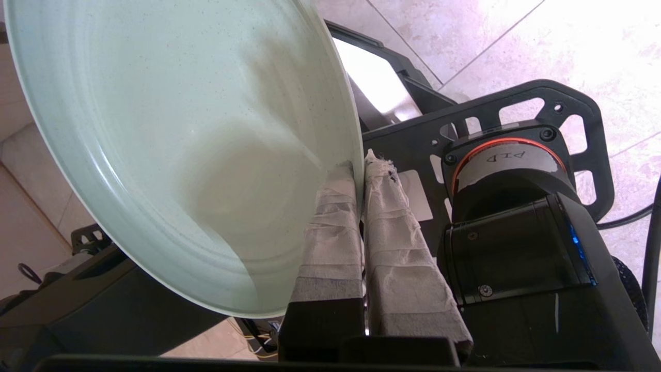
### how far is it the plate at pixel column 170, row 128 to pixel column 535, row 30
66.3 cm

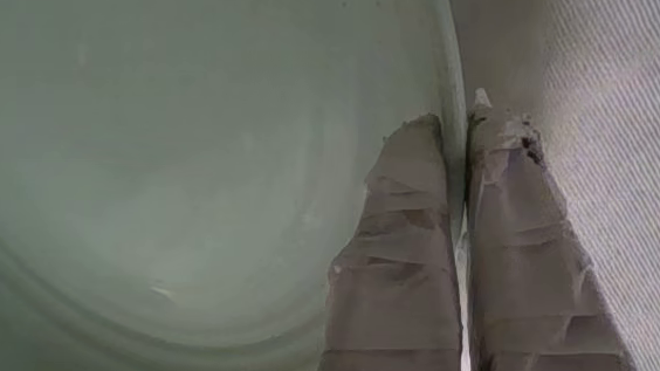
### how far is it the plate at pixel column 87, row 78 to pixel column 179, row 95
3.0 cm

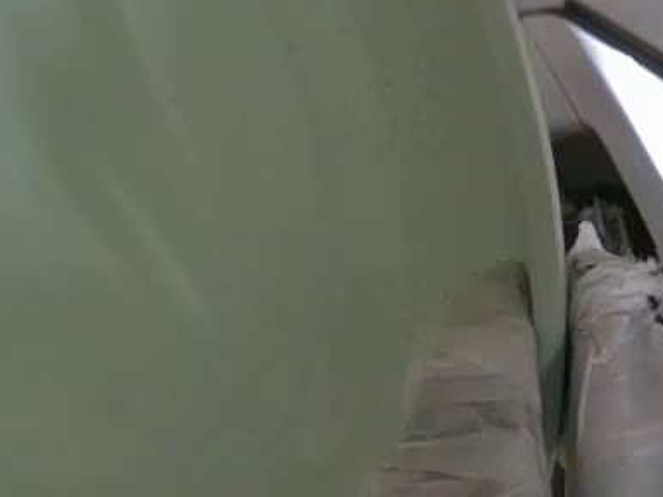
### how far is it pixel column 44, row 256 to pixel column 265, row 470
5.6 cm

